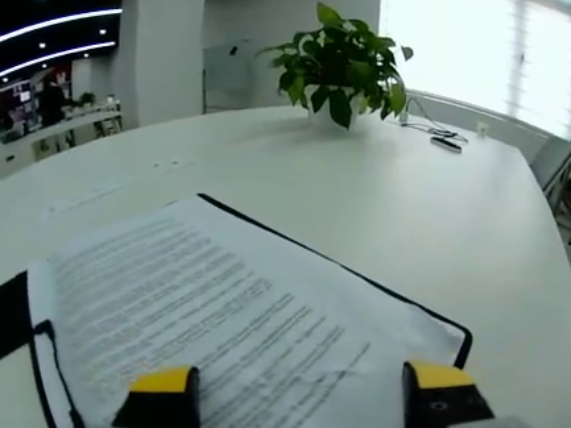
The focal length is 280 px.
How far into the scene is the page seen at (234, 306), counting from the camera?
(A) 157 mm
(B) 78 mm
A
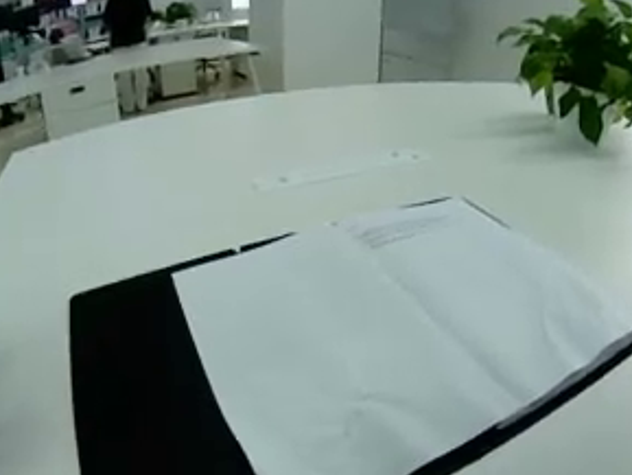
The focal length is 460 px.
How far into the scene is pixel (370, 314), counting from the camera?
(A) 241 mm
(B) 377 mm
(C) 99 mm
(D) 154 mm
B
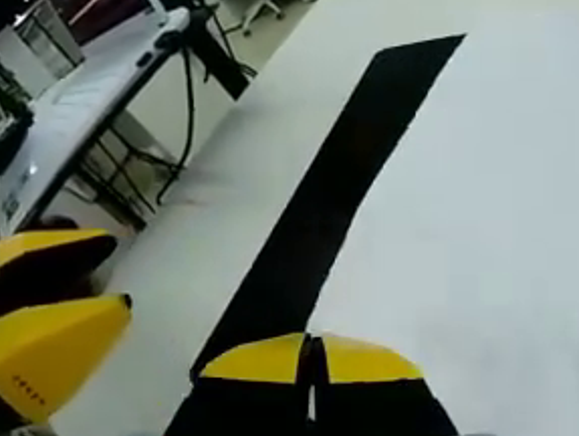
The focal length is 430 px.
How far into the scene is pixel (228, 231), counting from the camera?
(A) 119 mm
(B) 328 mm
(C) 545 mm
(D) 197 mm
B
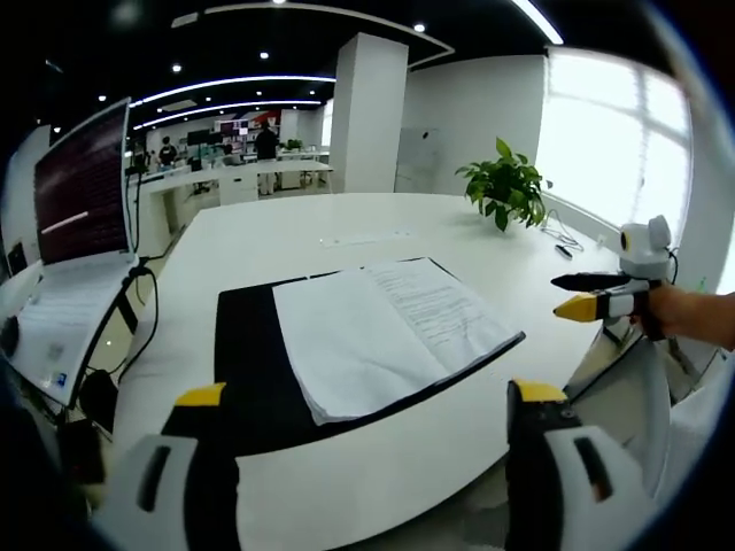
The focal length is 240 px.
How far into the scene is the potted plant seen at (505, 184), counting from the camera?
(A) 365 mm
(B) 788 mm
B
